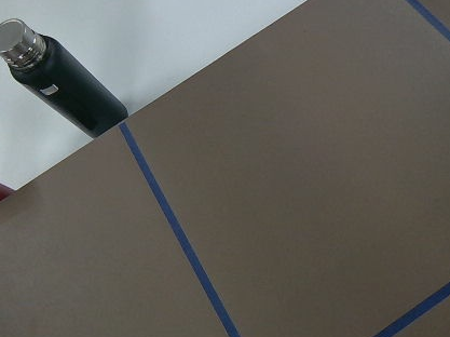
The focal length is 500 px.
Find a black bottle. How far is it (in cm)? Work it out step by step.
Pixel: (40, 64)
Endpoints: (37, 96), (73, 58)
Apparent span = √((73 - 37)² + (96 - 58)²) = 52 px
True span ≈ 6.7 cm
Distance = focal length · true span / apparent span = 500 · 6.7 / 52 = 64.4 cm
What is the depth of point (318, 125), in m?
0.60
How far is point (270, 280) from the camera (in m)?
0.54
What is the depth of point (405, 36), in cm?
62.9
